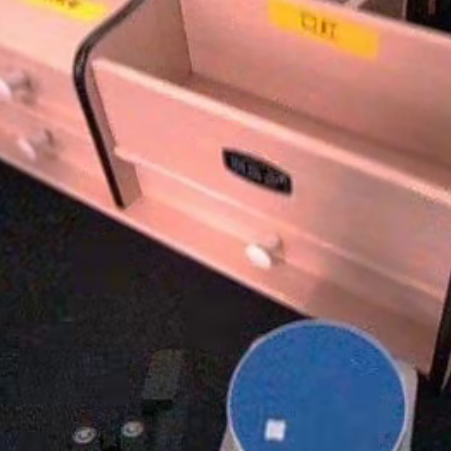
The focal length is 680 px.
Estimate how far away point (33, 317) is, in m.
0.291
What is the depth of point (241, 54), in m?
0.303
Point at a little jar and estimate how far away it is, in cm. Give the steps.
Position in the image: (318, 406)
Opposite edges: (226, 418), (412, 435)
Size in pixels = √((412 - 226)² + (435 - 418)²) = 187 px
Physical size ≈ 5.4 cm
Distance from the camera = focal length × physical size / size in pixels = 680 × 5.4 / 187 = 19.6 cm
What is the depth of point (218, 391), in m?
0.263
